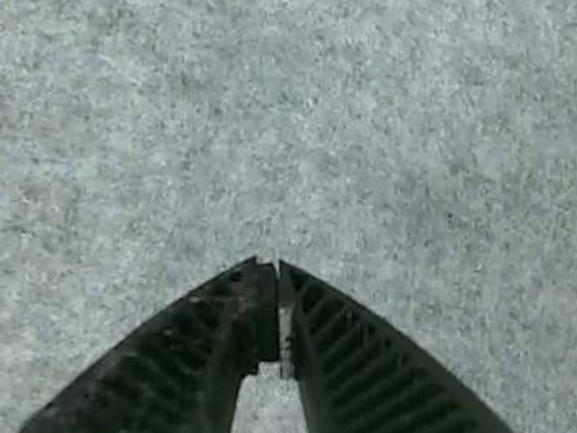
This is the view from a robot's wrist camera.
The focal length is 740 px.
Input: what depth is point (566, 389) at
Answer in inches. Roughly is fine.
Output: 10
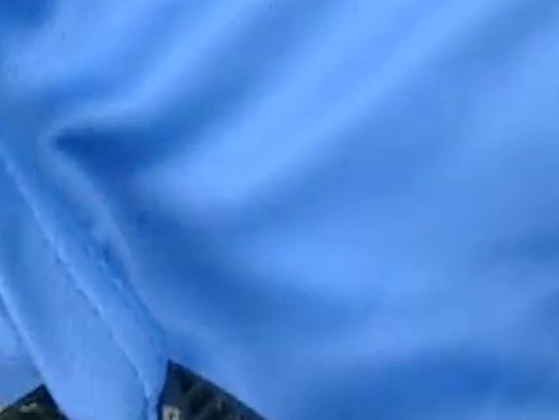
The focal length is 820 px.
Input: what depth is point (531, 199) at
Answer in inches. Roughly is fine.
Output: 7
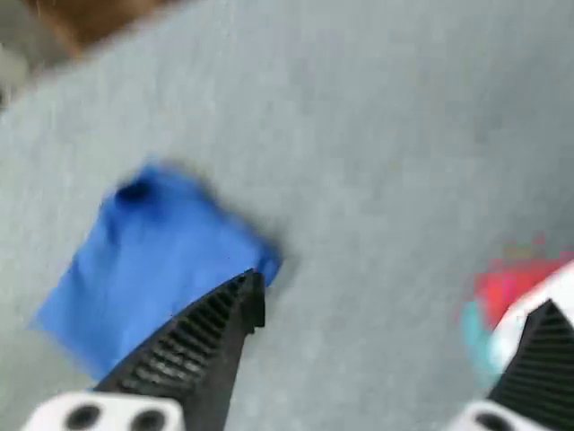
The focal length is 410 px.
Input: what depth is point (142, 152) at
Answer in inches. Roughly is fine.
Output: 14
